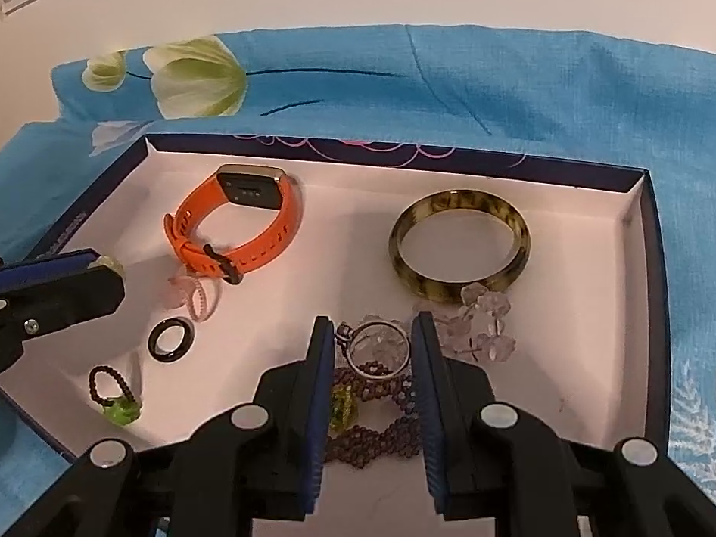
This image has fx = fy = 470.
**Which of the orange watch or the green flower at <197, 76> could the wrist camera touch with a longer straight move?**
the green flower

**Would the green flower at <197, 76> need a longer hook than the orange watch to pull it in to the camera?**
yes

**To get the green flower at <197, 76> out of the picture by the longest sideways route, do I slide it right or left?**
right

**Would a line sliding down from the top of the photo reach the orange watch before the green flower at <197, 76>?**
no

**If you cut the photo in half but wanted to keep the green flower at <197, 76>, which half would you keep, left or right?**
left

